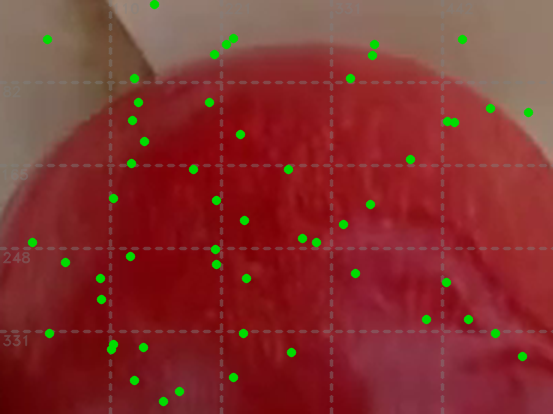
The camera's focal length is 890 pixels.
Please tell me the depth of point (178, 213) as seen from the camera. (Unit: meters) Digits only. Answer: 0.078
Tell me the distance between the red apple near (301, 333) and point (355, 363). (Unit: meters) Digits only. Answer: 0.005
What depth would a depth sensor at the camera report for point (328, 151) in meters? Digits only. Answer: 0.081
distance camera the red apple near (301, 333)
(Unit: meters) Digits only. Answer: 0.074
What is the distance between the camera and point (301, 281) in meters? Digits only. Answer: 0.076
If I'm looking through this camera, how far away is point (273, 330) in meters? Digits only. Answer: 0.074
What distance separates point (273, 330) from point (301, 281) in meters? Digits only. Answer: 0.005
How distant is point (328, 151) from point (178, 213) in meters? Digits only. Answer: 0.015
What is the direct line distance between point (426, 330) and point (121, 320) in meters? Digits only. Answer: 0.026
